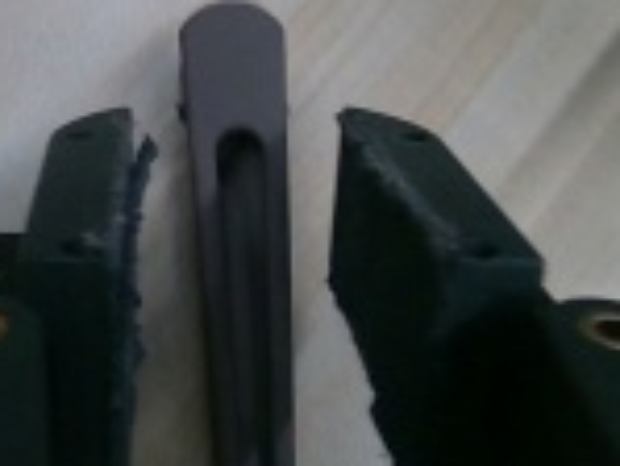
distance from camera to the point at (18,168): 11.7 centimetres
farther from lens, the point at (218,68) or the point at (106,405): the point at (218,68)
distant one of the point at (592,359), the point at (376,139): the point at (376,139)
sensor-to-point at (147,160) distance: 10.2 centimetres
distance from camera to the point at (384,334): 8.8 centimetres
